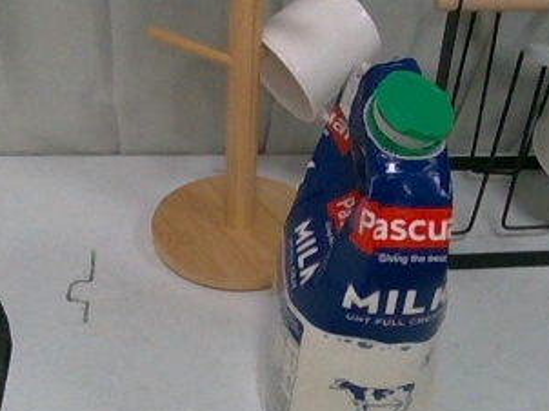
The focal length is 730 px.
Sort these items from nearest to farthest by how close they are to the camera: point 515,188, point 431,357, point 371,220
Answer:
point 371,220, point 431,357, point 515,188

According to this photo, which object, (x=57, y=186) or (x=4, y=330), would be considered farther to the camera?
(x=57, y=186)

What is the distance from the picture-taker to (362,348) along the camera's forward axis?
0.311 meters

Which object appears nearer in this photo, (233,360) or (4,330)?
(4,330)

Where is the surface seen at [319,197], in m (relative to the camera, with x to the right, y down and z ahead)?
(0.020, -0.004, 0.340)

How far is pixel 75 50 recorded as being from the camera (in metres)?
0.532

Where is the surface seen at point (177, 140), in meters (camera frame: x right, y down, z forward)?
(-0.082, -0.055, 0.607)

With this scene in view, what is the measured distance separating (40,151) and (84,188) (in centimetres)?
6.1

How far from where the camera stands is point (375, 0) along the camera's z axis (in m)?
0.527

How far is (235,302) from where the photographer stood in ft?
1.568

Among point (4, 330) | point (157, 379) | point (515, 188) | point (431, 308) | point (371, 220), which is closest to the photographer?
point (4, 330)

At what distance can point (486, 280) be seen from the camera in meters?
0.512

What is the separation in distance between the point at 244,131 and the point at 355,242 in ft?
0.667

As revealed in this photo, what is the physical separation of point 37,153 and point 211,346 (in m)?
0.263

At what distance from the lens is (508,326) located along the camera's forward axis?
476 millimetres

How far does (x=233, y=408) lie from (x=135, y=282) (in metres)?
0.122

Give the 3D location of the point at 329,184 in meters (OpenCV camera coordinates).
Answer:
(0.025, -0.010, 0.336)

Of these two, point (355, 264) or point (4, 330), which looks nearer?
point (4, 330)

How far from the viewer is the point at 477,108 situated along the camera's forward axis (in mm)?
589

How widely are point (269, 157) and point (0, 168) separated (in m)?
0.227

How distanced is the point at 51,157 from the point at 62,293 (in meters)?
0.175

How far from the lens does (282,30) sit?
1.476 ft

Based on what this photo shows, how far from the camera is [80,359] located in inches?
16.93
